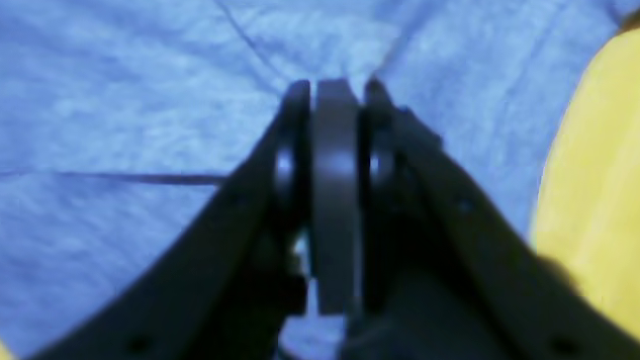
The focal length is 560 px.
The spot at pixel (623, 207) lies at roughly 17.3 cm from the camera.
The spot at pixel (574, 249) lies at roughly 17.5 cm from the camera.
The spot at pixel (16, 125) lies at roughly 19.6 cm from the camera.
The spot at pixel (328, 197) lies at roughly 9.5 cm from the camera.
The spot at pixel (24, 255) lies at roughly 18.7 cm from the camera.
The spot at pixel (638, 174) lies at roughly 17.2 cm from the camera.
